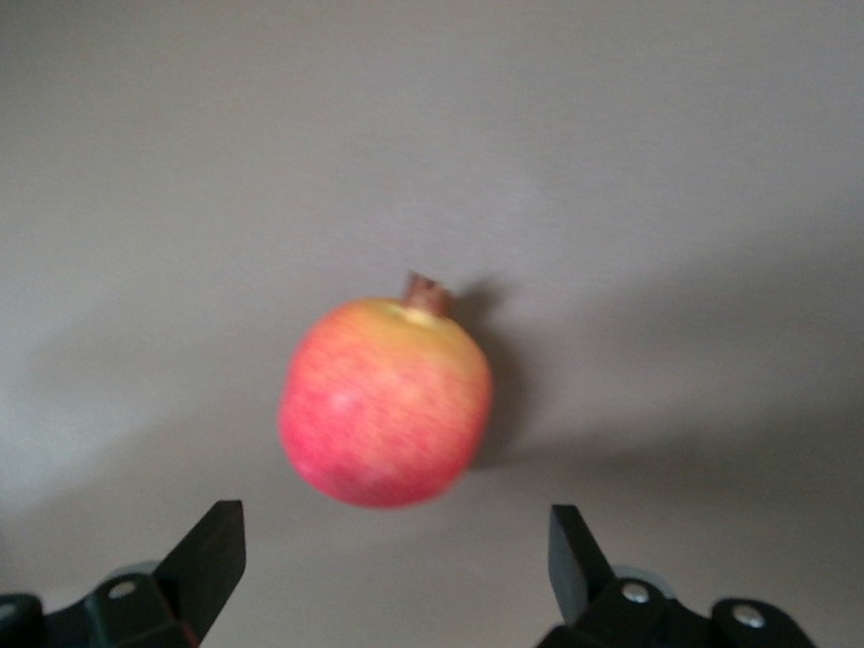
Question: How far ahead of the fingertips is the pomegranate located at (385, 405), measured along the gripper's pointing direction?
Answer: 0.011 m

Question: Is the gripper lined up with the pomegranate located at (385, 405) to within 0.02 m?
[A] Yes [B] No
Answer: B

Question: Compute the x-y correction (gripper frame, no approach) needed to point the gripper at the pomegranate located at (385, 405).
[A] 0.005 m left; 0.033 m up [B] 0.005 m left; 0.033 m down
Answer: A

